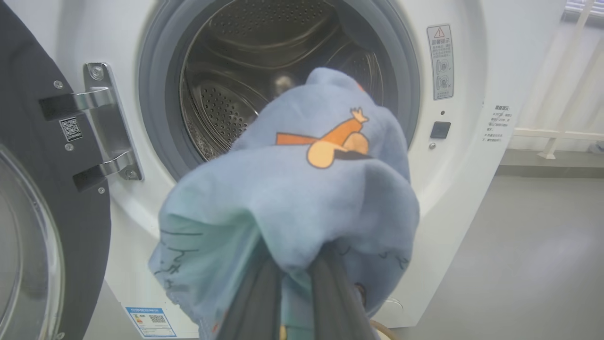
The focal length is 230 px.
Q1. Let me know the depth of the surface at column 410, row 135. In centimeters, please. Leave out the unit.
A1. 29.6

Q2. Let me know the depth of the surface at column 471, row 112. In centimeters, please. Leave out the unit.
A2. 27.8

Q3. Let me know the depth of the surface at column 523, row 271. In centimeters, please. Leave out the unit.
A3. 67.9

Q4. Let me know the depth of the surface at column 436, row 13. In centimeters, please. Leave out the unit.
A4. 23.3

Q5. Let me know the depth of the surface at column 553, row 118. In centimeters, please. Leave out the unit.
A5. 129.2

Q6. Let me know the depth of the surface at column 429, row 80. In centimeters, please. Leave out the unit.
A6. 26.6

